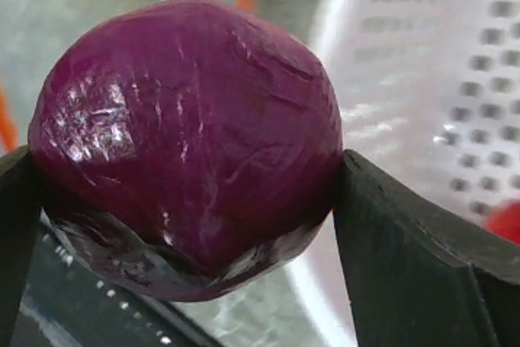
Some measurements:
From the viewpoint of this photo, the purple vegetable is 11.4 cm away.
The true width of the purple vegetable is 7.1 cm.
